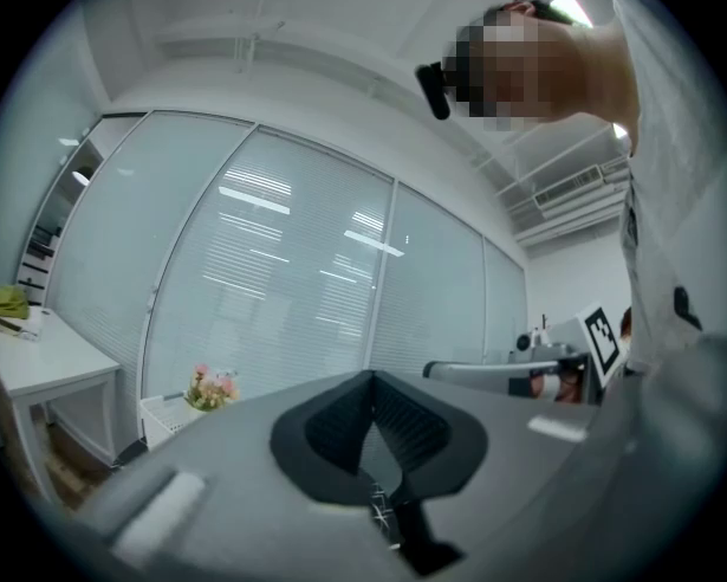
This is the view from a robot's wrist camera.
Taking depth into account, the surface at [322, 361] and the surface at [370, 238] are 80.9 cm apart.
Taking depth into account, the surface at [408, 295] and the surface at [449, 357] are 60.0 cm apart.
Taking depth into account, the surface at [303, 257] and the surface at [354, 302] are 38.5 cm apart.
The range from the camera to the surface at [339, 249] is 104.6 cm.
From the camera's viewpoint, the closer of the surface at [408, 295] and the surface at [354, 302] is the surface at [354, 302].
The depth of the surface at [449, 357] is 123.6 cm.
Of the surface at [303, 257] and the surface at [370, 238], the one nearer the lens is the surface at [303, 257].
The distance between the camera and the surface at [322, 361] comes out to 89.3 cm.
